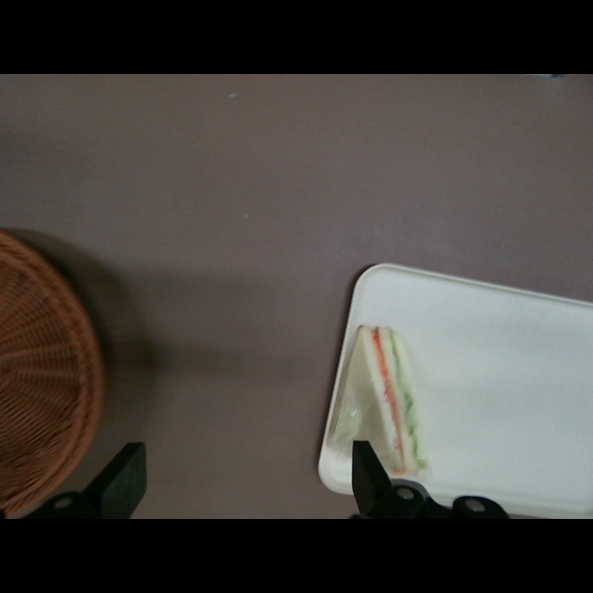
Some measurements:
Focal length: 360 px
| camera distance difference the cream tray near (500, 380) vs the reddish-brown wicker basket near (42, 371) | 5.8cm |
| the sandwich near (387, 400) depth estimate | 36.4cm |
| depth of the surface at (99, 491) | 10.7cm |
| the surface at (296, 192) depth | 38.1cm |
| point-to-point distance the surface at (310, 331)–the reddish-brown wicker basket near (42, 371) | 28.0cm |
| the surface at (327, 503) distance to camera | 42.5cm |
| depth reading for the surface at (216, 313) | 39.0cm |
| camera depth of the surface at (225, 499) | 41.5cm |
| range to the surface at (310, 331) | 40.1cm |
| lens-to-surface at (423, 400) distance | 41.7cm |
